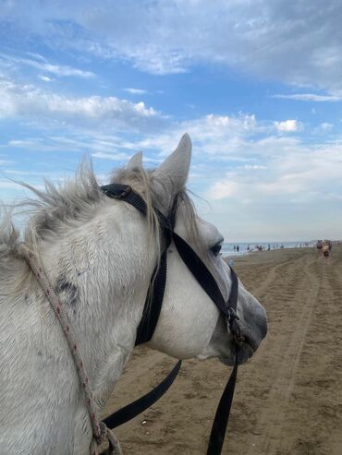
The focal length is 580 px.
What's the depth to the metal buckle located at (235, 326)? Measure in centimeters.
147.9
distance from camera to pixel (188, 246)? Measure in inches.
52.9
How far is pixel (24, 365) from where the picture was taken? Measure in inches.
43.1
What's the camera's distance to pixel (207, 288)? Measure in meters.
1.374
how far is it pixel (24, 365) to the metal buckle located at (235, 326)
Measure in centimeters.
58.4
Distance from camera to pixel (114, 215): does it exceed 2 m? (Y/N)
N.
